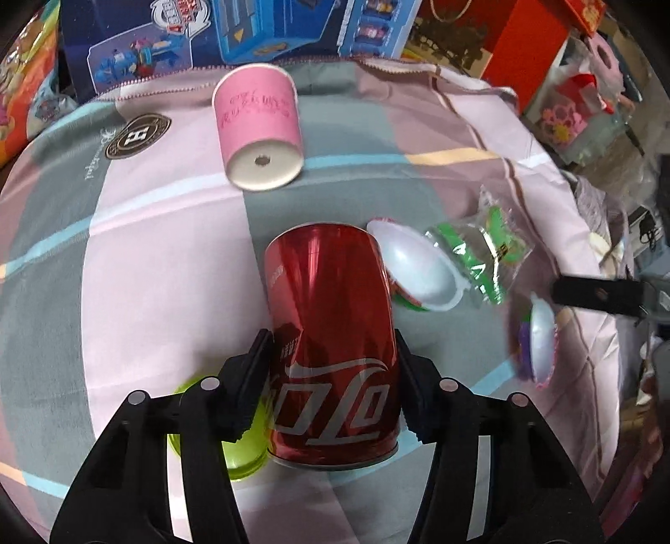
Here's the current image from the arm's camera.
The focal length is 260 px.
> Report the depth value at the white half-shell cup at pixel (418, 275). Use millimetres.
It's about 144 millimetres away.
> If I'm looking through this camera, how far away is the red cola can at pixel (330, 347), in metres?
Estimated at 0.079 metres.
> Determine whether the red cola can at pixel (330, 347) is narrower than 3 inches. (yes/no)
yes
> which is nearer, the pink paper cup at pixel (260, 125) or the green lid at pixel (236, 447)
It looks like the green lid is nearer.
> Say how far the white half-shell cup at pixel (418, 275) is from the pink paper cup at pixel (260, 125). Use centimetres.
It's about 13.1 centimetres.
